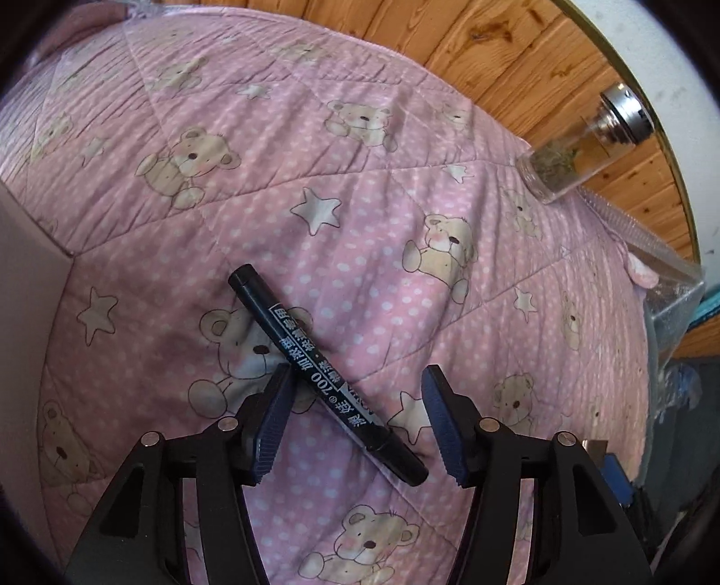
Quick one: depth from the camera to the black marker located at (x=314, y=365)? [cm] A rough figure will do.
Estimated at 11 cm.
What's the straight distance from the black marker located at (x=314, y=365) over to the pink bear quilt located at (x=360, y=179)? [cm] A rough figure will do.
Estimated: 12 cm.
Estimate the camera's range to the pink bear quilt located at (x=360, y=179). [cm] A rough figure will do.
It's roughly 16 cm from the lens.
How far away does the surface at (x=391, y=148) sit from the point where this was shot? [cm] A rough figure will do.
Depth: 19 cm.
